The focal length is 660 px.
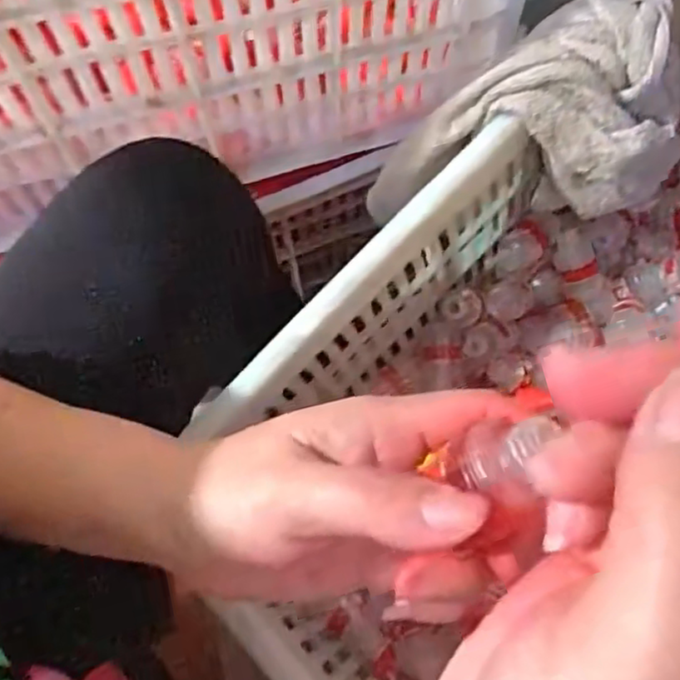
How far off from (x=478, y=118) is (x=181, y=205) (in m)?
0.20

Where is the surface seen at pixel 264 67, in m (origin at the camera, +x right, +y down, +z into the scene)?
(-0.052, -0.186, 0.449)

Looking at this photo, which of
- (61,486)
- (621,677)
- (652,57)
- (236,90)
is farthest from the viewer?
(236,90)

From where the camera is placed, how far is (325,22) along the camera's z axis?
1.408 ft

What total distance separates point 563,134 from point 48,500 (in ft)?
1.18

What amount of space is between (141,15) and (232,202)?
0.381ft

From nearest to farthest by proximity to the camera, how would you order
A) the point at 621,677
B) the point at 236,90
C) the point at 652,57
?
the point at 621,677, the point at 652,57, the point at 236,90

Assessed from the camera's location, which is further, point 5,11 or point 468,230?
point 468,230

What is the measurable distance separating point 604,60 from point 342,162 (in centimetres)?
21.7

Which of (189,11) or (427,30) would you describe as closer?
(189,11)

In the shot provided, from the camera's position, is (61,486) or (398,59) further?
(398,59)

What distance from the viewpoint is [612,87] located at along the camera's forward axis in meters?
0.41

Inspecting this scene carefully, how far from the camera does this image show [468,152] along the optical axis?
1.364 ft

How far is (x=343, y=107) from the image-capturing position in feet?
1.67

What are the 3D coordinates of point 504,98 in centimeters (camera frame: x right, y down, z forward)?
(10.3, -15.1, 41.1)

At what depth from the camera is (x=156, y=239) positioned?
1.325 feet

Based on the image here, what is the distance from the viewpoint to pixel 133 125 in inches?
17.89

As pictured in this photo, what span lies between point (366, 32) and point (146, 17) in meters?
0.15

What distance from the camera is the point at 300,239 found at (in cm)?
63.7

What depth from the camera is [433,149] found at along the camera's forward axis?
44.8cm

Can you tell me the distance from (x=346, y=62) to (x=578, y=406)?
39.8 centimetres

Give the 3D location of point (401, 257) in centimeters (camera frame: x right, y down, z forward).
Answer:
(4.0, -5.3, 42.5)

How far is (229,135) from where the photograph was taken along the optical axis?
497 millimetres
